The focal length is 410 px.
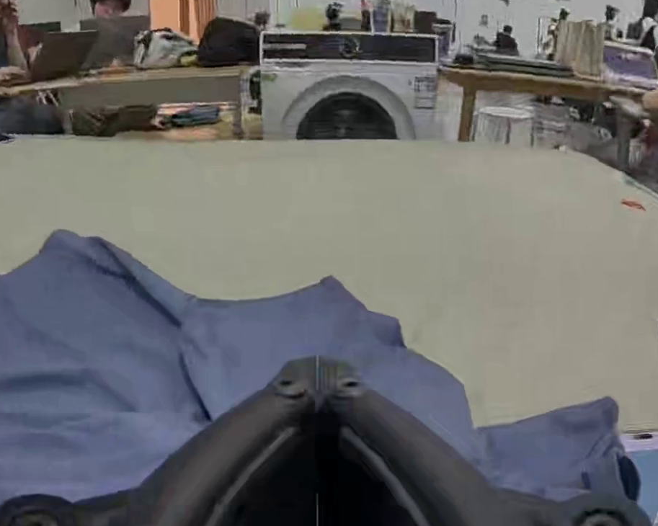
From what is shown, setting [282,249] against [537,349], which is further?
[282,249]

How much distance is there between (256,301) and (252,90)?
106.5 cm

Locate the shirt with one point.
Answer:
(42,364)

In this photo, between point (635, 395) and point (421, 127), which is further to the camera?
point (421, 127)

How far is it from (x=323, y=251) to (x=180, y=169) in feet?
1.468

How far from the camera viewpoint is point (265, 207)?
0.622m

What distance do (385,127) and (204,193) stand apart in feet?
2.718

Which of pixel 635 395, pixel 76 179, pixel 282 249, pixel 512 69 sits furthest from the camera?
pixel 512 69

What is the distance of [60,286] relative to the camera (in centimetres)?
38.5

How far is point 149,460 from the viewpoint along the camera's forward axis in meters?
0.239

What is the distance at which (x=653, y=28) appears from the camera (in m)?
2.536

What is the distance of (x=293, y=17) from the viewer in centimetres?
616.8

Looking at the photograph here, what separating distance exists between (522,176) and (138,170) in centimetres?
80.4

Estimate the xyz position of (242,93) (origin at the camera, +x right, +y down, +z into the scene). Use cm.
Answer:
(-28.8, -55.6, 125.2)

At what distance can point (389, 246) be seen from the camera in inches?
20.38

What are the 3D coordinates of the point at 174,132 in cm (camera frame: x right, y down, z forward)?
(-72.1, -58.9, 174.2)

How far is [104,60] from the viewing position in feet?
4.294

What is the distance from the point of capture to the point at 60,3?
419.8 centimetres
